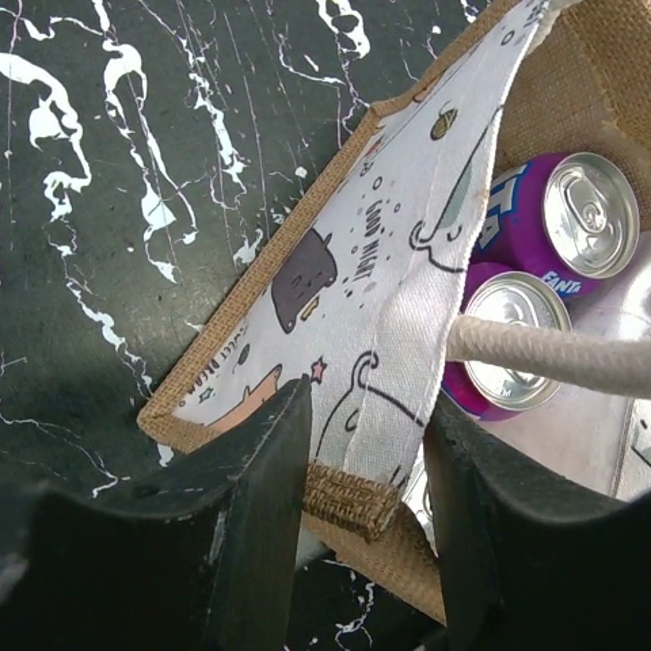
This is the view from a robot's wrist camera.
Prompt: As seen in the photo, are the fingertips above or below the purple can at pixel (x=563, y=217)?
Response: Below

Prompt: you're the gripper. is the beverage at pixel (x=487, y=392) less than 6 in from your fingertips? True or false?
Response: True

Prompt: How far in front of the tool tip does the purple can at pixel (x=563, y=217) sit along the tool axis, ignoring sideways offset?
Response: 3.7 in

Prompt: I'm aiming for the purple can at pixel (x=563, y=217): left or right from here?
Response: Right

